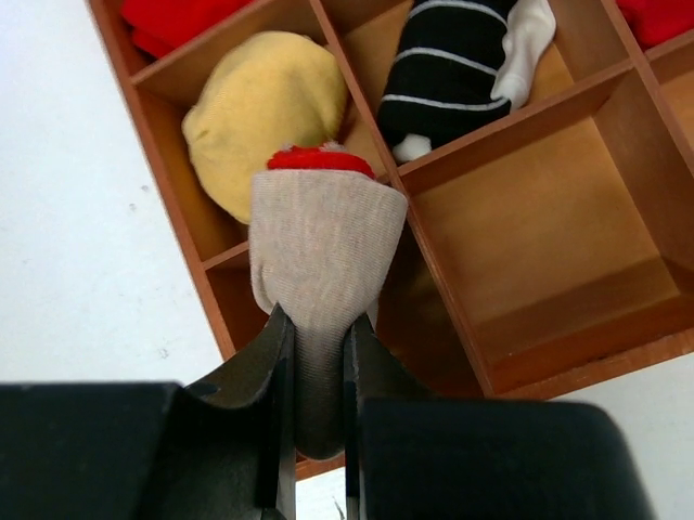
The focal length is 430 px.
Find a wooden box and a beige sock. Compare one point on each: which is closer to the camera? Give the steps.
Wooden box: pixel (540, 282), depth ≈ 17.9 cm
Beige sock: pixel (326, 226), depth ≈ 11.7 cm
Compare the depths: 11.7 < 17.9
Answer: beige sock
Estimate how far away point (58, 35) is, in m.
0.244
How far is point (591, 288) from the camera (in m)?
0.174
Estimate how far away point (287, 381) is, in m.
0.089
